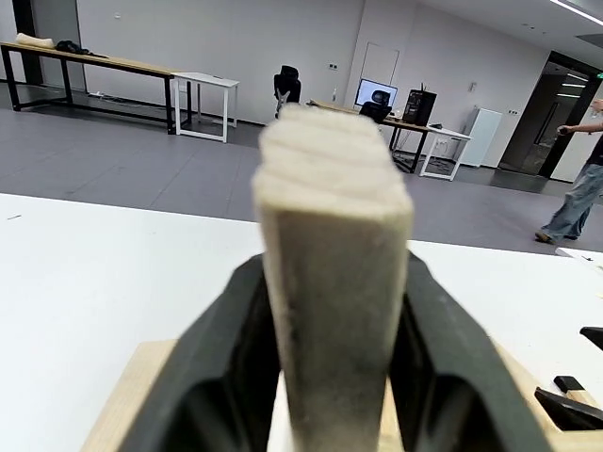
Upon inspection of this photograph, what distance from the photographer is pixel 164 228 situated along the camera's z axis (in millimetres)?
459

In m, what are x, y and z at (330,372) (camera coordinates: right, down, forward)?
(0.004, 0.029, 0.063)

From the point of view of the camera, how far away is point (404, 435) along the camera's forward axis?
0.218 ft

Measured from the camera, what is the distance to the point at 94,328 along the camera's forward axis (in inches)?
11.46

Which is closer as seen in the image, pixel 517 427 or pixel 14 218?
pixel 517 427

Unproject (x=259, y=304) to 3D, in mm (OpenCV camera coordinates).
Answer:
(-11, 14, 63)

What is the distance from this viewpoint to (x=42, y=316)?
0.29 metres

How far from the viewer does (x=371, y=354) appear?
0.199 ft

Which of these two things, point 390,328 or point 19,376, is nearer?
point 390,328

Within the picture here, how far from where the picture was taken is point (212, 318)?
60mm

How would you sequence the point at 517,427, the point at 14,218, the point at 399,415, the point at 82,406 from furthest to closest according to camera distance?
the point at 14,218
the point at 82,406
the point at 399,415
the point at 517,427

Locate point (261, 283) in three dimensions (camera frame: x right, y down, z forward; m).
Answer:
(-0.012, 0.010, 0.067)

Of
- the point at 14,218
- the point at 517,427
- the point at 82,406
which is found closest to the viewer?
the point at 517,427

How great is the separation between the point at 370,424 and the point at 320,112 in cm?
8.4

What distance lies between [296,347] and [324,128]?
54 millimetres

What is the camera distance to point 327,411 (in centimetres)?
6.9

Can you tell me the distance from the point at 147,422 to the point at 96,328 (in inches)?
12.49

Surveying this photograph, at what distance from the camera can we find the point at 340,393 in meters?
0.07

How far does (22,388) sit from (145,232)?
0.834ft

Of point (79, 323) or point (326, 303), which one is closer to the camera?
point (326, 303)

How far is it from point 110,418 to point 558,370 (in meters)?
0.50

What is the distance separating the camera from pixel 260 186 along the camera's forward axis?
0.05 meters
